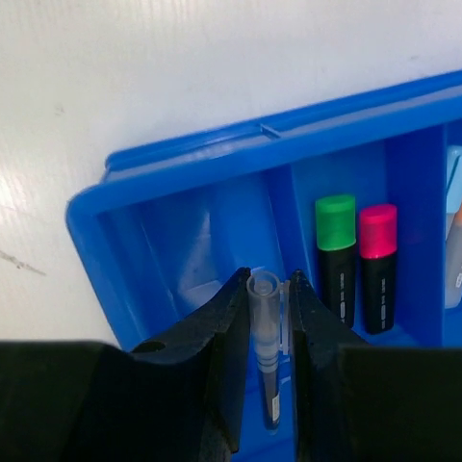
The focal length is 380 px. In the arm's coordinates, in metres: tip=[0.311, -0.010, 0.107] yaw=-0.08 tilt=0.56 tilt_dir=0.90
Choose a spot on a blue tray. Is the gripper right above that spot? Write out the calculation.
Blue tray: pixel (183, 211)
Where the gripper would land: (269, 276)
Offset right in the image: about -0.026 m
Offset up in the image: about -0.004 m
Image right, in the arm's axes = (cos(yaw), sin(yaw)) = (cos(-0.08), sin(-0.08)) = (0.997, -0.080)
Image up, in the arm's axes = (-sin(yaw), cos(yaw)) = (0.080, 0.997)
Move = offset right * image right + offset up * image up = -0.026 * (0.997, -0.080) + (-0.004) * (0.080, 0.997) = (-0.026, -0.002) m
New position = tip + move = (0.311, -0.010) + (-0.026, -0.002) = (0.285, -0.012) m
Length of the move = sqrt((-0.026)^2 + (-0.002)^2) = 0.026 m
Lined up (within 0.02 m)? 0.026 >= 0.02, so no
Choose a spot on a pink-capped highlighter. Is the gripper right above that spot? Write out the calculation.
Pink-capped highlighter: pixel (377, 218)
Where the gripper would land: (269, 276)
Offset right in the image: about 0.095 m
Offset up in the image: about -0.015 m (as if seen from straight overhead; perspective puts the point's pixel above the landing spot)
Image right, in the arm's axes = (cos(yaw), sin(yaw)) = (cos(-0.08), sin(-0.08)) = (0.997, -0.080)
Image up, in the arm's axes = (-sin(yaw), cos(yaw)) = (0.080, 0.997)
Move = offset right * image right + offset up * image up = 0.095 * (0.997, -0.080) + (-0.015) * (0.080, 0.997) = (0.094, -0.023) m
New position = tip + move = (0.311, -0.010) + (0.094, -0.023) = (0.405, -0.033) m
Length of the move = sqrt(0.094^2 + (-0.023)^2) = 0.097 m
Lined up (within 0.02 m)? 0.097 >= 0.02, so no
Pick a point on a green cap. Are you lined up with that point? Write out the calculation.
Green cap: pixel (335, 211)
Where the gripper would land: (269, 276)
Offset right in the image: about 0.065 m
Offset up in the image: about -0.008 m (as if seen from straight overhead; perspective puts the point's pixel above the landing spot)
Image right, in the arm's axes = (cos(yaw), sin(yaw)) = (cos(-0.08), sin(-0.08)) = (0.997, -0.080)
Image up, in the arm's axes = (-sin(yaw), cos(yaw)) = (0.080, 0.997)
Move = offset right * image right + offset up * image up = 0.065 * (0.997, -0.080) + (-0.008) * (0.080, 0.997) = (0.064, -0.013) m
New position = tip + move = (0.311, -0.010) + (0.064, -0.013) = (0.375, -0.023) m
Length of the move = sqrt(0.064^2 + (-0.013)^2) = 0.065 m
Lined up (within 0.02 m)? 0.065 >= 0.02, so no
